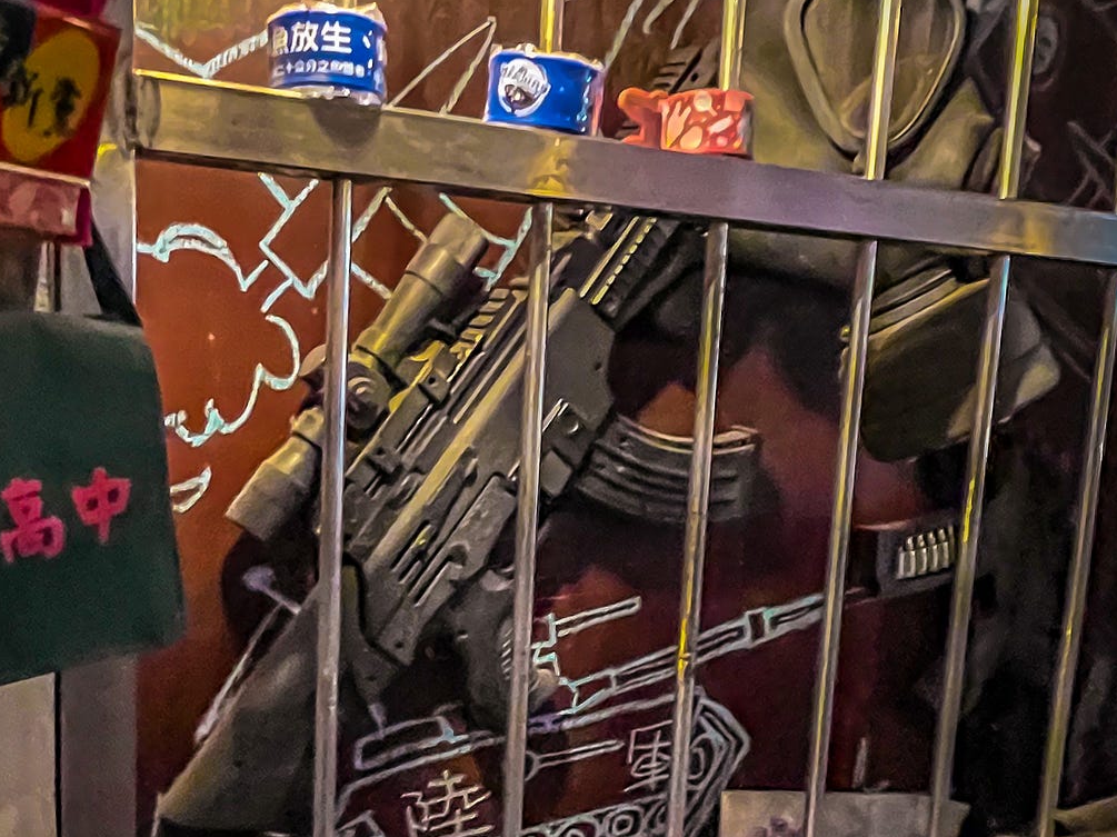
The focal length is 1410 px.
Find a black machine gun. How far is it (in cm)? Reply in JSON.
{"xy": [444, 488], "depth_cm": 99.2}
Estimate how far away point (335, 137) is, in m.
0.823
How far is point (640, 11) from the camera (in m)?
1.110
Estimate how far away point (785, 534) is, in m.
1.177
